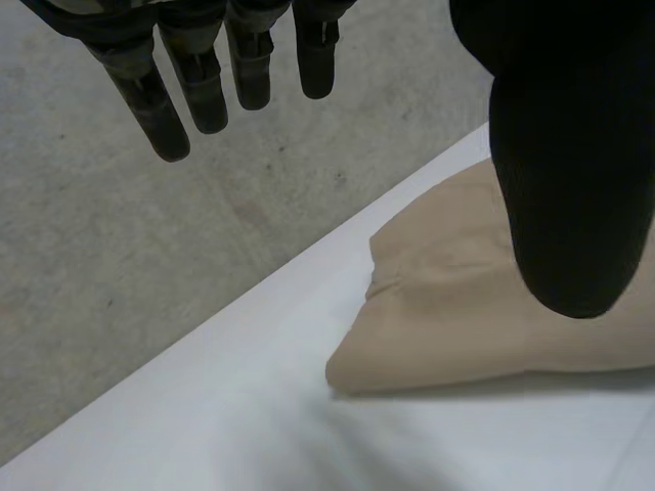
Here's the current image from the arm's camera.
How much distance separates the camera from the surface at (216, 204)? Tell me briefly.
62.3 centimeters, roughly.
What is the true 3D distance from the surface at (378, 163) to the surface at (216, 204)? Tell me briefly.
Best guess: 32.3 centimeters.
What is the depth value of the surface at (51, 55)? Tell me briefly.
51.0 centimeters.
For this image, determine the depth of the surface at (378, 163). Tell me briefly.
It's about 77.3 centimeters away.
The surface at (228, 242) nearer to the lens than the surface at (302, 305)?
no
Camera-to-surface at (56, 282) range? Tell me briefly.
I'd estimate 52.3 centimeters.
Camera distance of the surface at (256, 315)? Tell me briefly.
That's 52.8 centimeters.
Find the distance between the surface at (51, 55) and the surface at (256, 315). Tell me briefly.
It's about 42.5 centimeters.
